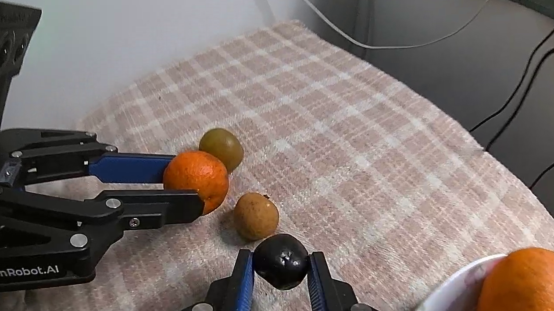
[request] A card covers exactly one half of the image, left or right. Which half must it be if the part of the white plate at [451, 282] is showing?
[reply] left
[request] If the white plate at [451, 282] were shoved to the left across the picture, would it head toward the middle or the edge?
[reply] the middle
